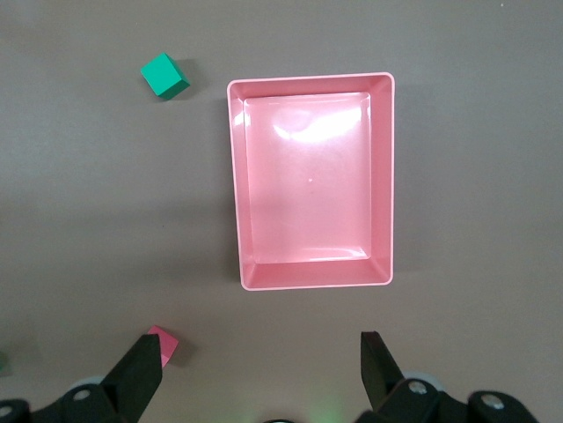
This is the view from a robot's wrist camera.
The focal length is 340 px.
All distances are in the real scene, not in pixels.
Euclidean distance the point at (316, 135) to the point at (183, 240) - 31.1 centimeters.
estimated 3D distance, the point at (259, 131) to the point at (139, 111) - 21.3 centimeters.
the point at (362, 267) camera range - 60.3 centimeters.
the point at (64, 407) → the point at (362, 267) length - 54.7 centimeters.
depth of the point at (183, 240) - 63.7 centimeters.
which nearer the point at (64, 407) vs the point at (259, 131) - The point at (64, 407).
camera range to the point at (437, 381) - 68.4 centimeters.
